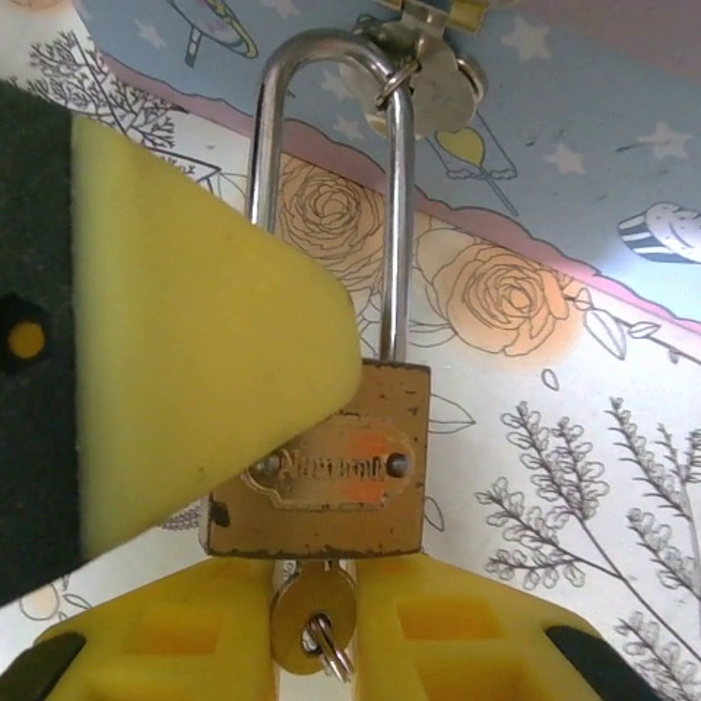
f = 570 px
For a student exercise: find the displacement, in the gripper frame, from the fingertips to the brass padlock at x=323, y=468.
=> 1 millimeter to the right, 29 millimeters up and 12 millimeters back, gripper frame.
How far is the key at x=311, y=621 from the end effector fingertips?
=> Close to 18 millimeters.
